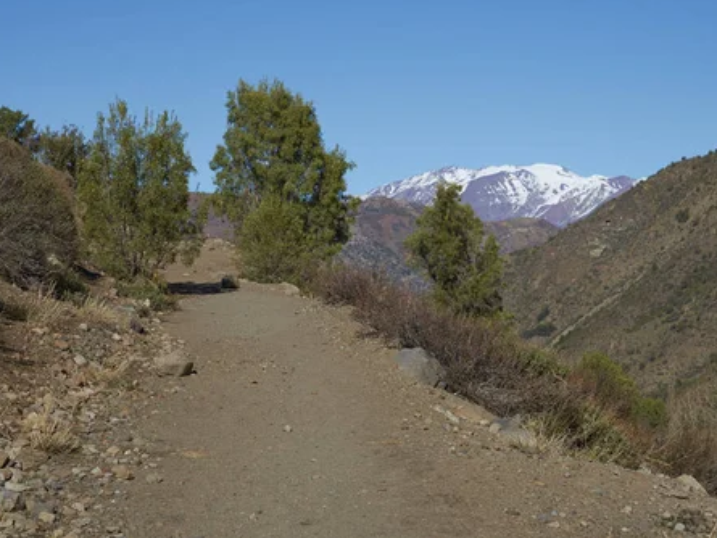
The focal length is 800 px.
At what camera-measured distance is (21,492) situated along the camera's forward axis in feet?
19.3

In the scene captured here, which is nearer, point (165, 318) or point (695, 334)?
point (165, 318)

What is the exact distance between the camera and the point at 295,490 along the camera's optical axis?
6.74m

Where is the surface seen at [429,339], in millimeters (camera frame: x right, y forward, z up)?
(1088, 12307, -1072)

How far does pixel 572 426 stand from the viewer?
1086cm

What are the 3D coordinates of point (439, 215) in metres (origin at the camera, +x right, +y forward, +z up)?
(2.97, 29.48, 1.99)

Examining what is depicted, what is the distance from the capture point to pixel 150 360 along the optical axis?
11507mm

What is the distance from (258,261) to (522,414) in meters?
16.7

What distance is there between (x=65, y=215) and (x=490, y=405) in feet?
37.8

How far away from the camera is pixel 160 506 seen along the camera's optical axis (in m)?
6.14

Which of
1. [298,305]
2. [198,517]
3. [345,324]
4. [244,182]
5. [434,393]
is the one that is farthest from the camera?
[244,182]

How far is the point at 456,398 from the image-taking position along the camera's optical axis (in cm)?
1085

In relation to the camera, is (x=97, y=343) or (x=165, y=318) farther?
(x=165, y=318)

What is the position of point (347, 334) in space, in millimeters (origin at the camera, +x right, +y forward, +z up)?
(-197, 14419, -1164)

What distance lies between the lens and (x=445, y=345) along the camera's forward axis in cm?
1198

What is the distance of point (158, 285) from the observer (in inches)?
764

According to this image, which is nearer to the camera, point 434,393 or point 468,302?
point 434,393

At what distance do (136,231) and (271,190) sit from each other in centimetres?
1326

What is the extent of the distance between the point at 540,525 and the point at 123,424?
4.43 meters

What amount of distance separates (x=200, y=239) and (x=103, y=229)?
250 cm

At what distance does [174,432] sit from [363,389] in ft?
10.1

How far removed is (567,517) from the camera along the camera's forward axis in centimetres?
637

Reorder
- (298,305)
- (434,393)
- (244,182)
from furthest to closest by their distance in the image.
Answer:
(244,182)
(298,305)
(434,393)
